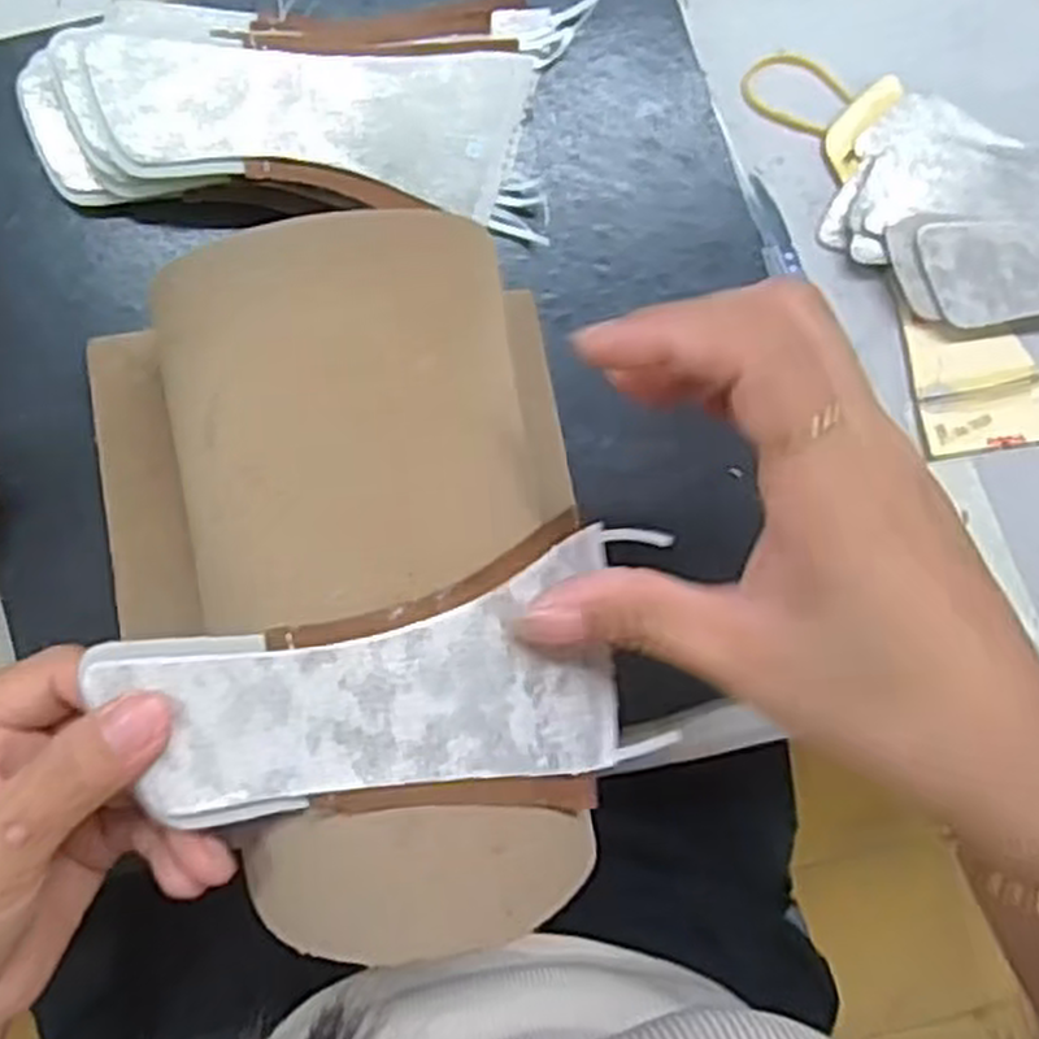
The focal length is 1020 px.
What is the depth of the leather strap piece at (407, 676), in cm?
26.2
